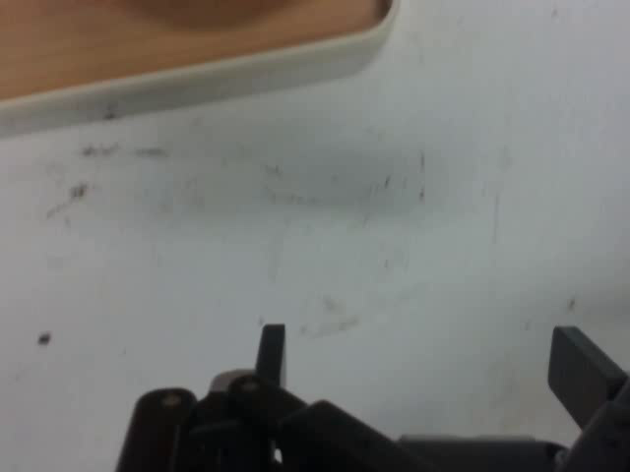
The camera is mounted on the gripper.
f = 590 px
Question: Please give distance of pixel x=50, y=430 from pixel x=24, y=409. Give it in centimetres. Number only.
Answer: 1.9

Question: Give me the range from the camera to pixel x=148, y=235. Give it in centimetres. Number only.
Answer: 33.0

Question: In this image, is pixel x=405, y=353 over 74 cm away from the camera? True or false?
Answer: false

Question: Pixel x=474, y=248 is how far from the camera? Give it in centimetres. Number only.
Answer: 31.4

